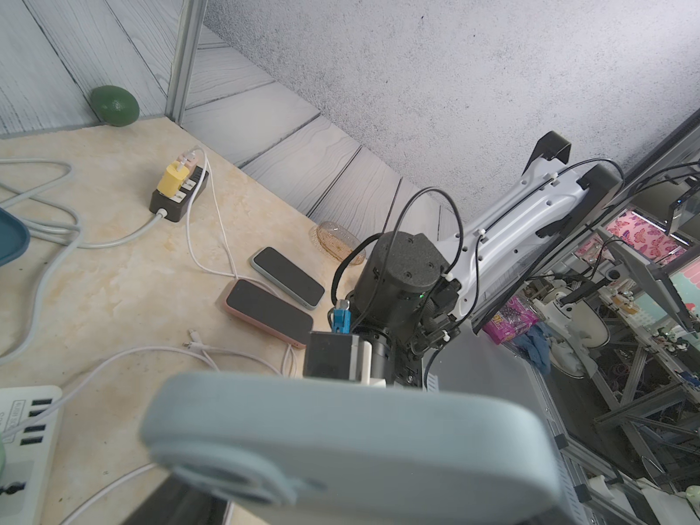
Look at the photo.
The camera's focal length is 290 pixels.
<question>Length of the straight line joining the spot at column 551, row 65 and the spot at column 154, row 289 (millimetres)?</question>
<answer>850 mm</answer>
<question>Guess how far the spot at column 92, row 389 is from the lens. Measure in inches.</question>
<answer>11 in</answer>
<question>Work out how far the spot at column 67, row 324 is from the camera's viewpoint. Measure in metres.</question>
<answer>0.30 m</answer>
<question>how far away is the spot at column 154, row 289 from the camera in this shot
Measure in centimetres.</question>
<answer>38 cm</answer>
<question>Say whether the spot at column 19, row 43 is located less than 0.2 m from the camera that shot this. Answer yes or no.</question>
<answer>no</answer>
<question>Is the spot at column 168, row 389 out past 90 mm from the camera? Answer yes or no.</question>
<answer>no</answer>
